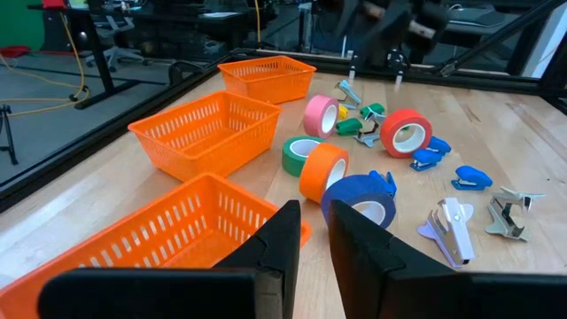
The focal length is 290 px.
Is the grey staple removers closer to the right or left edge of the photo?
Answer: right
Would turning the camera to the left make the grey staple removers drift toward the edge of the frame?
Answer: yes
